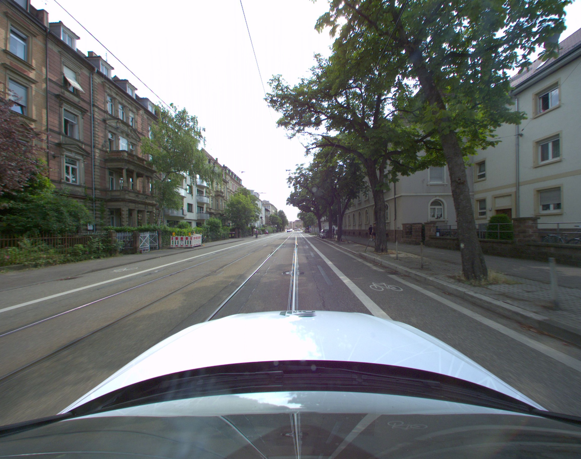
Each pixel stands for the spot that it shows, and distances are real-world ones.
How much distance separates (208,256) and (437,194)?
1822 centimetres

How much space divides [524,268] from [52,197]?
2239cm

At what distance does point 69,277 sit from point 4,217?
7311 millimetres

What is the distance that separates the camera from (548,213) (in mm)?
12805

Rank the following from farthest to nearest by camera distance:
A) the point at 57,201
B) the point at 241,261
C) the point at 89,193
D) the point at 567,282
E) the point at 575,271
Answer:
1. the point at 89,193
2. the point at 57,201
3. the point at 241,261
4. the point at 575,271
5. the point at 567,282

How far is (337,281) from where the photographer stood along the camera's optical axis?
6.39 meters

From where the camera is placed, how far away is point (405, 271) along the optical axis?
7.58 meters

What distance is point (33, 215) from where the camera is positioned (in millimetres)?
11629

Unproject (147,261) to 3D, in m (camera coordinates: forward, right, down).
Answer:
(11.61, -7.85, 1.77)

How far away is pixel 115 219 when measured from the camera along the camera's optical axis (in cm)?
2059

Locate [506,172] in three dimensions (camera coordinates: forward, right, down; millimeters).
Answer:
(15389, 14995, -3882)

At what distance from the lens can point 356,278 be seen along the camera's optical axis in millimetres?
6821

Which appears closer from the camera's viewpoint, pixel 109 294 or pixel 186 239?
pixel 109 294

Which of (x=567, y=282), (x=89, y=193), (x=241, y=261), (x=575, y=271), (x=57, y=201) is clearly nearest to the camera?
(x=567, y=282)

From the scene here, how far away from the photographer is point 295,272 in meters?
7.63

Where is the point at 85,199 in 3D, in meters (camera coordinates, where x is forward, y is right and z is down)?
(17.63, -16.92, -2.28)

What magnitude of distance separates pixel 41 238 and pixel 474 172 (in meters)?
29.4

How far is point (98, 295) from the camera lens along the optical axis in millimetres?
5381

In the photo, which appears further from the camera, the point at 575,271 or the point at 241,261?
the point at 241,261

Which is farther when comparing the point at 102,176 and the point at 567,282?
the point at 102,176

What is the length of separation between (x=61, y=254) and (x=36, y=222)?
10.3 ft

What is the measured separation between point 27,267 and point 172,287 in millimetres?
8256

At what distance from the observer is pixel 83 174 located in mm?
17594
